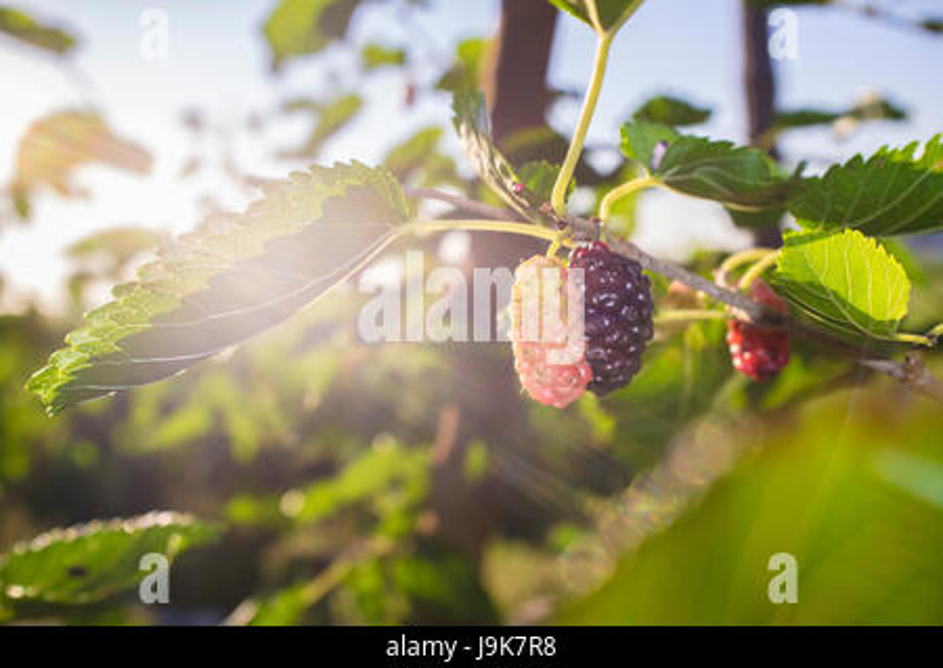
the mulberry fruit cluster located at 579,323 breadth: 1 inch
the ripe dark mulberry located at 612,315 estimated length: 1 inch
